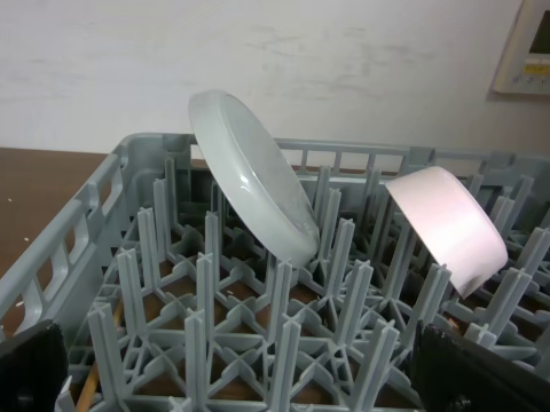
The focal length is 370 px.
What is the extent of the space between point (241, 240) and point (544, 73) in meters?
0.517

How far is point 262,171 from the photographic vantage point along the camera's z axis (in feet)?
0.941

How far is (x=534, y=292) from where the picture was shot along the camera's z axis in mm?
368

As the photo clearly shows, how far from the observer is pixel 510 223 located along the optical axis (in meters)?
0.438

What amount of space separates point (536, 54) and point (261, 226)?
53.0cm

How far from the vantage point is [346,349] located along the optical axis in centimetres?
28.5

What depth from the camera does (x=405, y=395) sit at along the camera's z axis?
0.857 ft

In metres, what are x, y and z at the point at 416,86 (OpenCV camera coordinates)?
(0.210, -0.179, 0.575)

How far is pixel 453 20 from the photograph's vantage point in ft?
1.748

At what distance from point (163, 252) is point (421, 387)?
0.310 meters

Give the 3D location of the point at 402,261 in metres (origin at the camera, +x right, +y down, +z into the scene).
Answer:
(0.104, 0.046, 0.317)

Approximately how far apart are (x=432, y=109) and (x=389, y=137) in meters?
0.074

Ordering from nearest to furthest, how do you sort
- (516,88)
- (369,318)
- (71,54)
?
(369,318), (71,54), (516,88)

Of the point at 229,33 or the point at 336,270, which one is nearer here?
the point at 336,270

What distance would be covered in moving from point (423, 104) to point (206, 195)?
1.210 ft

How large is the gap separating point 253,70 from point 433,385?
0.524m

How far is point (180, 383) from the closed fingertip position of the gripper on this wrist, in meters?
0.180

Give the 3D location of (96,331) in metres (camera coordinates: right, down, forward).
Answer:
(-0.099, 0.070, 0.197)

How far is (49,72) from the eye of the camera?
0.532m

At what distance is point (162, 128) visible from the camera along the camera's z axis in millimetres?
585

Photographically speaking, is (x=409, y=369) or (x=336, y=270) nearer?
(x=409, y=369)

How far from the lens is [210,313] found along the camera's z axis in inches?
10.47

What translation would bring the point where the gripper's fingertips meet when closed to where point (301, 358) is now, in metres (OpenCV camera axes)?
(0.028, 0.074, 0.174)

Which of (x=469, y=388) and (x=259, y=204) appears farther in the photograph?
(x=259, y=204)

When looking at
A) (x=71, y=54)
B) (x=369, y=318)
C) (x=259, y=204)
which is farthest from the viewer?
(x=71, y=54)

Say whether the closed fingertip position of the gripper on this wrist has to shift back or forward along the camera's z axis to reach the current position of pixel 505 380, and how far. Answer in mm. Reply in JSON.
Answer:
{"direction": "back", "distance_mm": 25}

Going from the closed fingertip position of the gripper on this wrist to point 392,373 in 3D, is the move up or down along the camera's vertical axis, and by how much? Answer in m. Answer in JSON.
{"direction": "down", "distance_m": 0.081}
